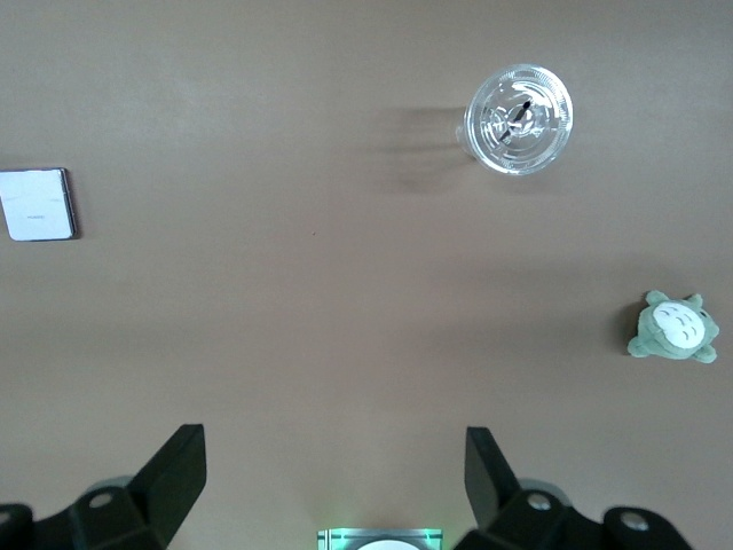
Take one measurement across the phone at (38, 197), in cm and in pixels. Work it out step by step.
True size ≈ 8.9 cm
Edge pixels: (37, 168), (40, 241)
Size in pixels = √((40 - 37)² + (241 - 168)²) = 73 px
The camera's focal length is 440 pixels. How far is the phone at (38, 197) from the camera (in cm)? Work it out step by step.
Distance = focal length × true size / size in pixels = 440 × 8.9 / 73 = 53.6 cm
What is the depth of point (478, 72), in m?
0.53
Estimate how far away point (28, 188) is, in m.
0.53
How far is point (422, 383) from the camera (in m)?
0.63
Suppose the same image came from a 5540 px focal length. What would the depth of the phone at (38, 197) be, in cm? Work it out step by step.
Distance = focal length × true size / size in pixels = 5540 × 8.9 / 73 = 675.4 cm
